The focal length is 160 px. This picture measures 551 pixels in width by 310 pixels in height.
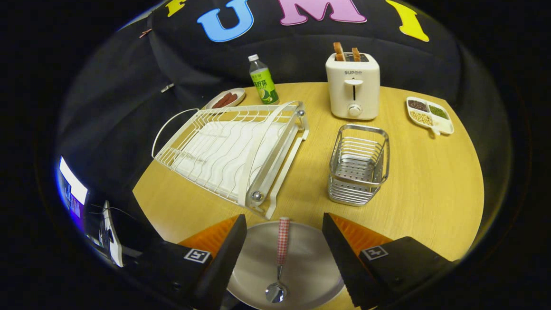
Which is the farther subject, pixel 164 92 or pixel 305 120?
pixel 164 92

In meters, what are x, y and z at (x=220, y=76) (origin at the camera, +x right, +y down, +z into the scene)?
(-0.329, -0.522, 0.756)

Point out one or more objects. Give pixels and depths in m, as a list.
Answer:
- plate (310, 269): 0.158 m
- dish rack (229, 154): 0.392 m
- spoon (280, 260): 0.178 m

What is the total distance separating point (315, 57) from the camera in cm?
51.1

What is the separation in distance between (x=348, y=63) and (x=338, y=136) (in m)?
0.207

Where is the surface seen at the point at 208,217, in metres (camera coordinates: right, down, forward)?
(-0.140, 0.147, 0.276)

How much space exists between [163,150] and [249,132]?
0.290 meters

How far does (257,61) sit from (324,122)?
0.950 ft

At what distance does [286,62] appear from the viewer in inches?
22.70

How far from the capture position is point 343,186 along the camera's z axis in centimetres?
19.5

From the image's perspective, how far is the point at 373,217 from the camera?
0.186 meters

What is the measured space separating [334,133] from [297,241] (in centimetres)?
27.3

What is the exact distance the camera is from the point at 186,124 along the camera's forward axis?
464mm

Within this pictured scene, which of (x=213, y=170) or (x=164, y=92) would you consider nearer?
(x=213, y=170)

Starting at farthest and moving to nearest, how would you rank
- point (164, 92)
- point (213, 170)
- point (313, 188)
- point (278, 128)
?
point (164, 92)
point (278, 128)
point (213, 170)
point (313, 188)

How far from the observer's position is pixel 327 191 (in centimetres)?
24.8

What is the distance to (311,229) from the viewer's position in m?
0.201

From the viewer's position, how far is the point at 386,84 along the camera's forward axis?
480mm
